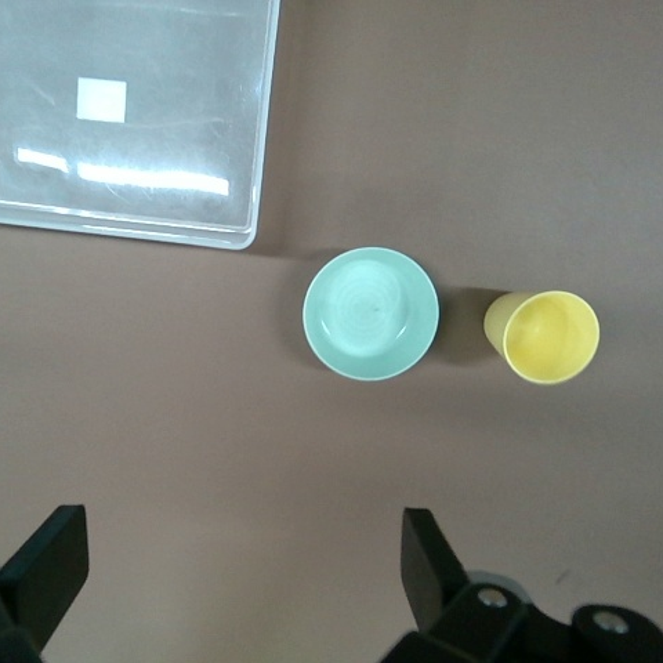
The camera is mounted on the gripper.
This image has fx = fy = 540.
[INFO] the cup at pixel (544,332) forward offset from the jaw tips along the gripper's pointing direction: 335 millimetres.
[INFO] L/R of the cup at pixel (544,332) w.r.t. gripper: Right.
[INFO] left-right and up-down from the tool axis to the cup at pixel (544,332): Right by 258 millimetres and up by 38 millimetres.
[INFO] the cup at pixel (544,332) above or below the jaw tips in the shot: Above.
